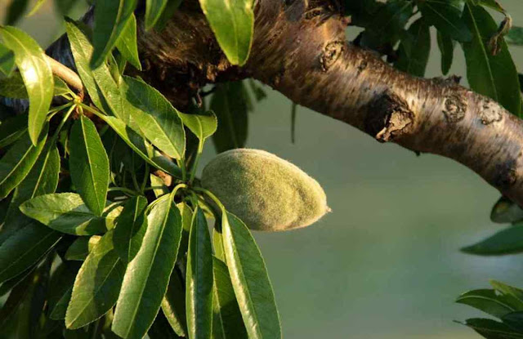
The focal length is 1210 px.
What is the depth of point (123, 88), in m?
0.350
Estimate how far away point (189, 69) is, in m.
0.392
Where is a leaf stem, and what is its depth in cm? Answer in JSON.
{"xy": [196, 161], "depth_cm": 37.6}
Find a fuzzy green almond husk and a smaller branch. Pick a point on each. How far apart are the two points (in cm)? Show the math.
Fuzzy green almond husk: at (265, 189), depth ≈ 37.1 cm
Smaller branch: at (65, 74), depth ≈ 35.7 cm
Offset across the image ≈ 6.8 cm
Depth offset = 37.1 - 35.7 = 1.4 cm
Straight-line distance = √(offset across the image² + depth offset²) = √(6.8² + 1.4²) = 6.9 cm
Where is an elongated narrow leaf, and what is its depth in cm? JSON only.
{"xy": [96, 75], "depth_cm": 34.5}
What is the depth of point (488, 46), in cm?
44.2
